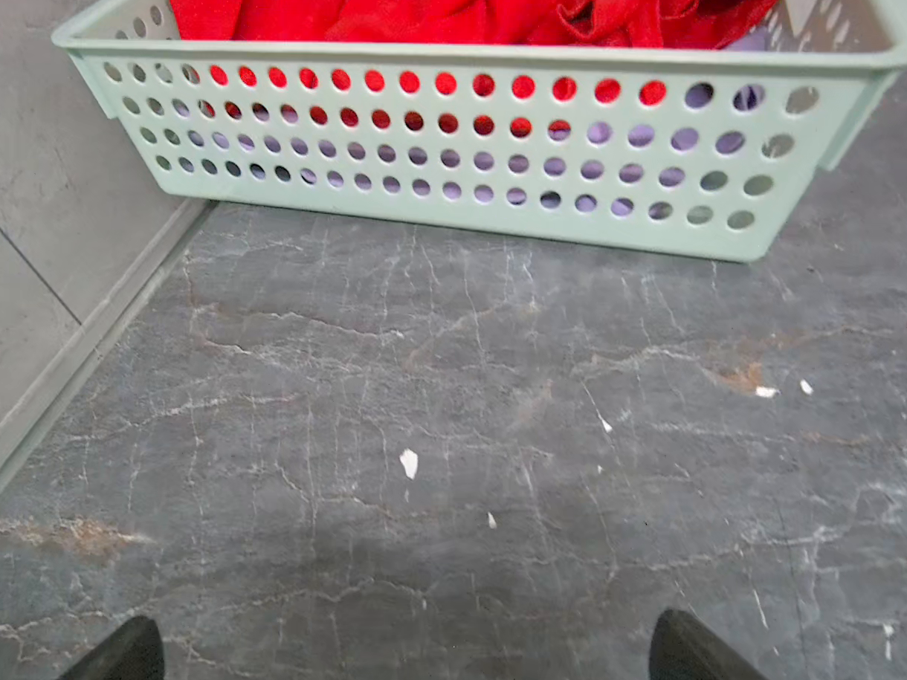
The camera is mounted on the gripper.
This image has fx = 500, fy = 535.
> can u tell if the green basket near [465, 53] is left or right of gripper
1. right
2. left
1. right
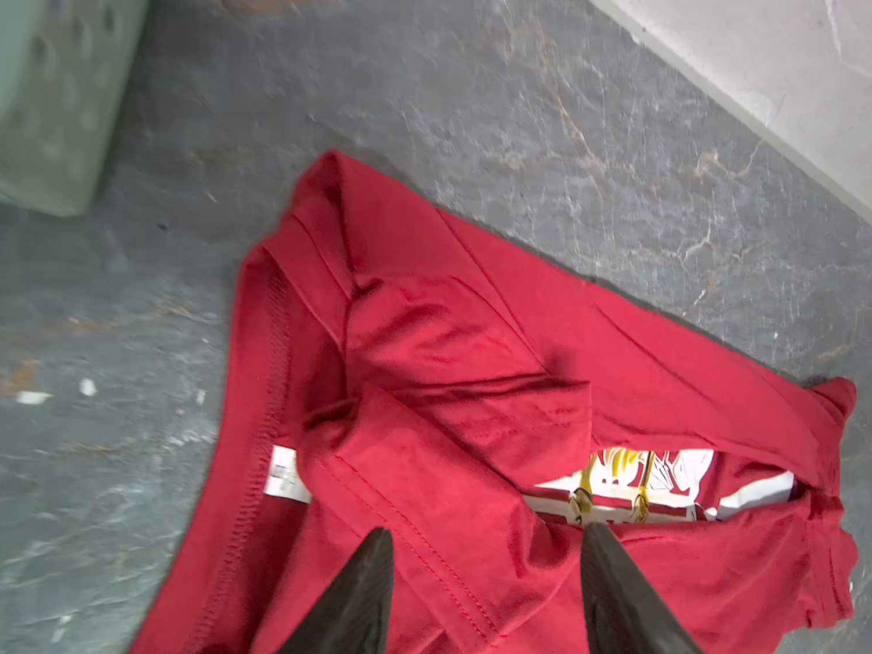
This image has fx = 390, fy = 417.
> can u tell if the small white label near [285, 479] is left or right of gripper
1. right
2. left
2. left
